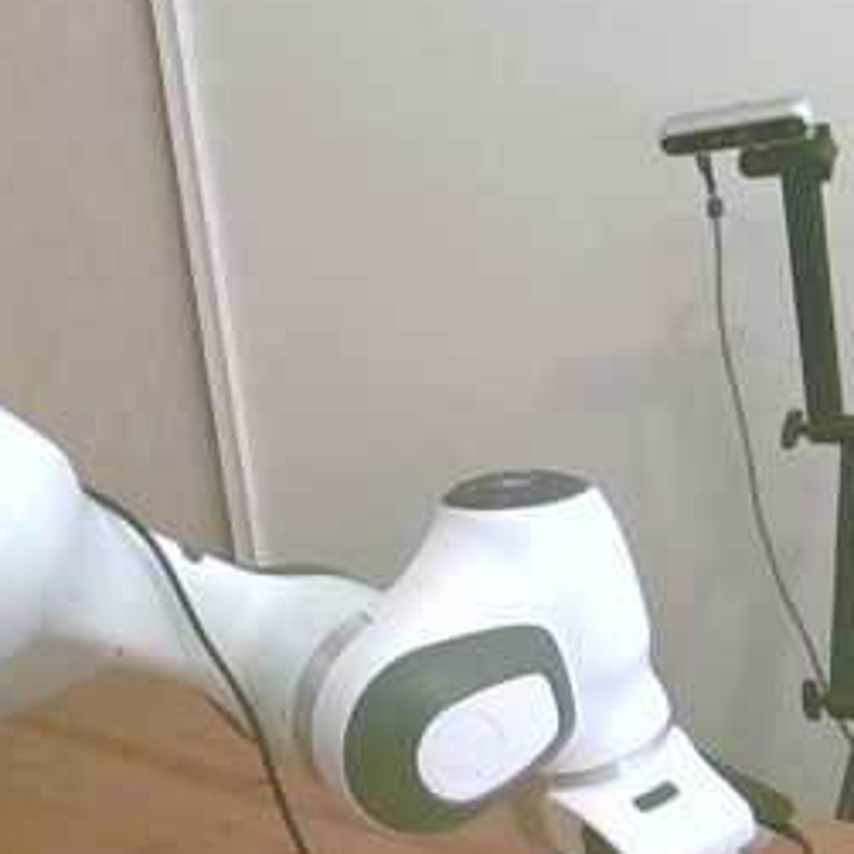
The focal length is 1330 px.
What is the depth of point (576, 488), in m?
0.584
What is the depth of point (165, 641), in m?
0.613
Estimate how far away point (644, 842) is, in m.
0.579
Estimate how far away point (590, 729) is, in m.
0.598
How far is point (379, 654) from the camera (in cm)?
55.4
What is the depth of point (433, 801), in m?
0.547
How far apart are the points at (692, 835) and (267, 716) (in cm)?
19.5
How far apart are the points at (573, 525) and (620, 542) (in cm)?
3.1
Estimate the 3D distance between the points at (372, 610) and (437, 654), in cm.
4.7
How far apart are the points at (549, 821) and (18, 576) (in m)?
0.294
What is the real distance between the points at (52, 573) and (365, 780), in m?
0.162
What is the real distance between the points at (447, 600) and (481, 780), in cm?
7.6
